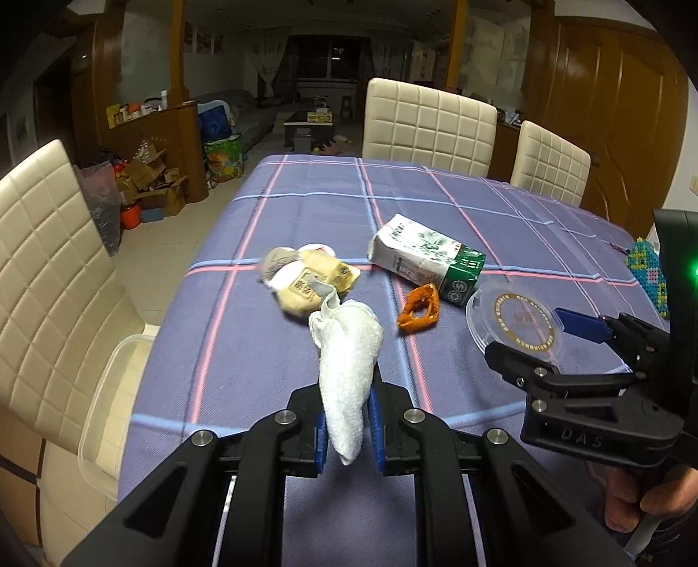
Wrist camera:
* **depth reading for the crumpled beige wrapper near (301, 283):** 0.7 feet
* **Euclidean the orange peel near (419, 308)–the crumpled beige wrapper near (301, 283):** 0.3 feet
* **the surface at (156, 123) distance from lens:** 4.7 feet
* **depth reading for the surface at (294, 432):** 0.2 feet
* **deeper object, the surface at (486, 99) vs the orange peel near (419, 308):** the surface at (486, 99)
